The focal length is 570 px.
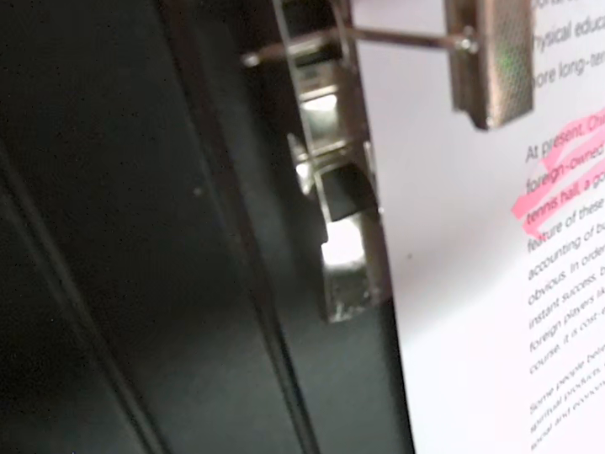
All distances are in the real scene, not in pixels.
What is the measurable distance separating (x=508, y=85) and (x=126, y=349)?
5.9 centimetres

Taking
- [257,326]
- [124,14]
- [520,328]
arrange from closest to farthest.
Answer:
[124,14] < [257,326] < [520,328]

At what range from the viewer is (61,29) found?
7.0 centimetres

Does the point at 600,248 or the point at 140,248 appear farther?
the point at 600,248

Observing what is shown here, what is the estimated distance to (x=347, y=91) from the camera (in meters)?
0.084

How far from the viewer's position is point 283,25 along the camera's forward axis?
0.075m

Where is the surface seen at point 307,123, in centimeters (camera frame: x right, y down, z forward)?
(0.2, -1.3, 8.3)

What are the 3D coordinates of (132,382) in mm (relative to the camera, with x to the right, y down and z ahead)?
(-21, 20, 88)

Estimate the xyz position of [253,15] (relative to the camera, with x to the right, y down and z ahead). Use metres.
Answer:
(-0.005, -0.024, 0.076)

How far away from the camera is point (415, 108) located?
90mm

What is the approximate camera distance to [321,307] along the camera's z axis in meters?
0.096

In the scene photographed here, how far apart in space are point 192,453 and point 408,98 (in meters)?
0.061

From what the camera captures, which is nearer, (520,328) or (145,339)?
(145,339)

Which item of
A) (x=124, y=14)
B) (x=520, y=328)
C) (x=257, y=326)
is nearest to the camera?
(x=124, y=14)

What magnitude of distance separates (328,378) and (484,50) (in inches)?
2.39

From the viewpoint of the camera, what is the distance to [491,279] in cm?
11.1

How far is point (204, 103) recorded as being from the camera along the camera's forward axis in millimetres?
78

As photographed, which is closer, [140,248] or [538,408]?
[140,248]

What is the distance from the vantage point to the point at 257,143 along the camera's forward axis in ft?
0.271

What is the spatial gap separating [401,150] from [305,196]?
17mm

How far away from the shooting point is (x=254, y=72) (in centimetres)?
7.9

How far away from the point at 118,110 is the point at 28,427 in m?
0.039
